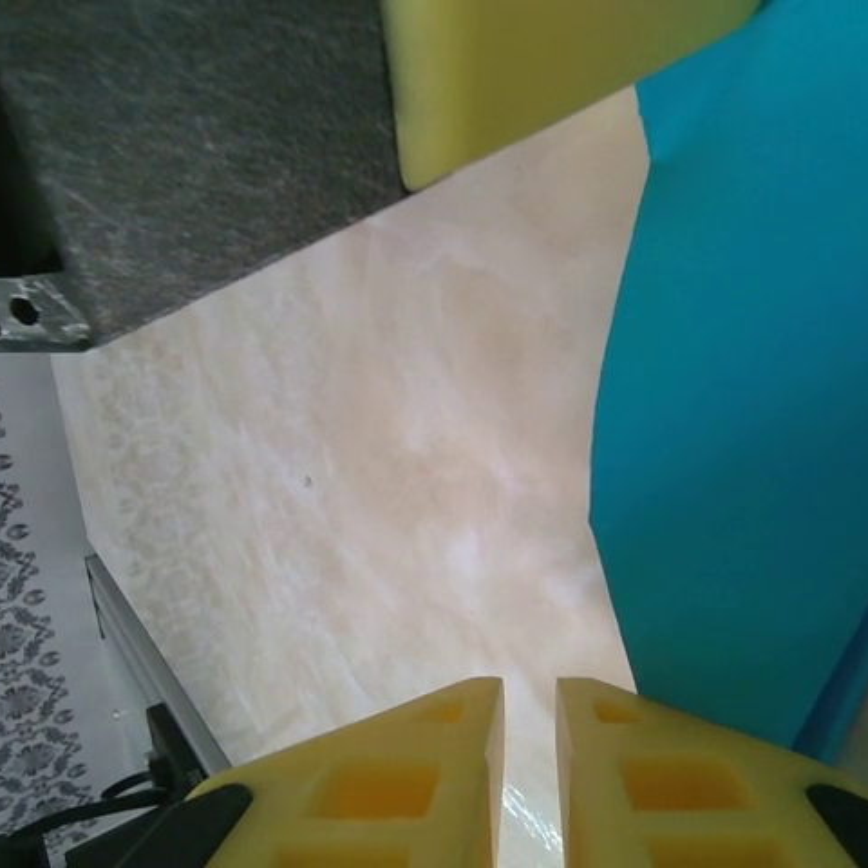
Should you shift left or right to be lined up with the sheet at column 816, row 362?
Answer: The answer is right.
